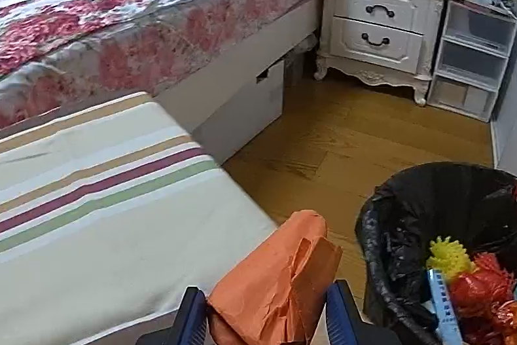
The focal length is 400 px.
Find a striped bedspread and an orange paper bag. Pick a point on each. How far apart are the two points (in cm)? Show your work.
Striped bedspread: pixel (21, 262), depth ≈ 21.8 cm
Orange paper bag: pixel (268, 303), depth ≈ 11.3 cm
Difference across the image ≈ 15.5 cm
Depth difference = 21.8 - 11.3 = 10.5 cm
Straight-line distance = √(difference across the image² + depth difference²) = √(15.5² + 10.5²) = 18.7 cm
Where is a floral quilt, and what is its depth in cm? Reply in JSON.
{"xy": [112, 14], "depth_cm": 68.5}
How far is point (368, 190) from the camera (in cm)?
126.6
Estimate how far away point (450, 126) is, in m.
1.611
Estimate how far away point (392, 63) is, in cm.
164.4
